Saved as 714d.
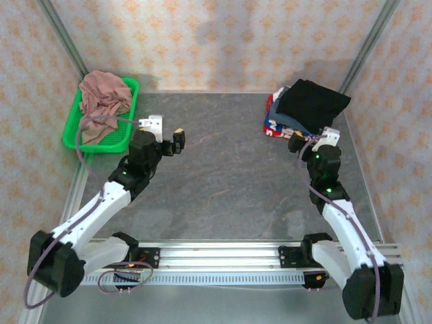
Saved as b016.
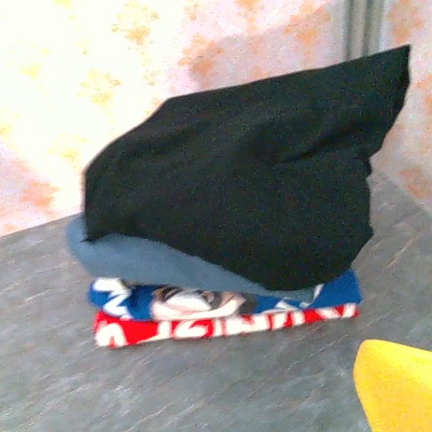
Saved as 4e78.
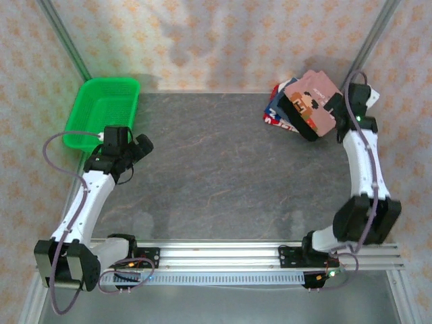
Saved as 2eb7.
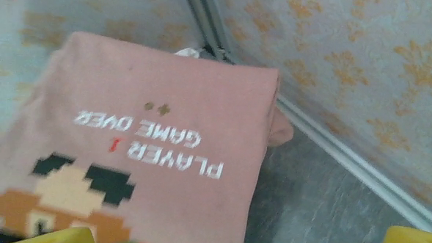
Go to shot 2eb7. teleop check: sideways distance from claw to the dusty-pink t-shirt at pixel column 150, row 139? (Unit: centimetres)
7.3 left
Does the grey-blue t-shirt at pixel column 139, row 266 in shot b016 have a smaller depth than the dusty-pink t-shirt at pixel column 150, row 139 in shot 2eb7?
no
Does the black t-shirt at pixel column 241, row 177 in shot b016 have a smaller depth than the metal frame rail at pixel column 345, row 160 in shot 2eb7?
yes
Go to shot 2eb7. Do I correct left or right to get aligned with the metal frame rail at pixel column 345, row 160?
right
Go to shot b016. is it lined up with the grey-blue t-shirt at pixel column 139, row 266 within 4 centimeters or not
no
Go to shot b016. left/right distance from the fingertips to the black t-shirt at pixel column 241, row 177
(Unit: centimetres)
4.5 right
